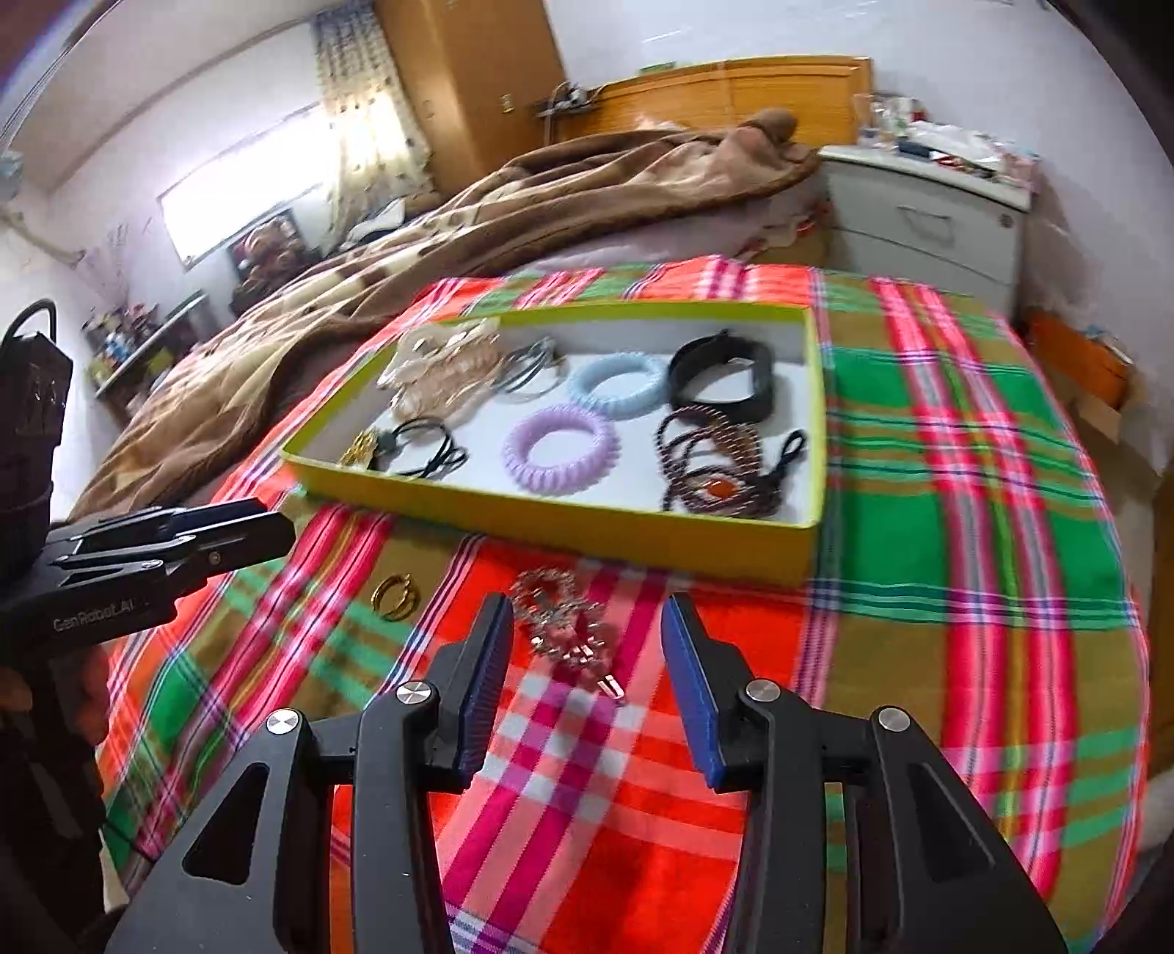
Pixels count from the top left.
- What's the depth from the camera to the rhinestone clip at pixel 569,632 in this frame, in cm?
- 14.2 cm
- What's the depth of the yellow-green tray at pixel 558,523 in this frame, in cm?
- 15.7 cm
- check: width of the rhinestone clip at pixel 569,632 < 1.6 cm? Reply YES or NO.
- NO
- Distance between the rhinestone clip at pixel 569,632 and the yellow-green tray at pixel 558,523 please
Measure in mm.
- 38 mm
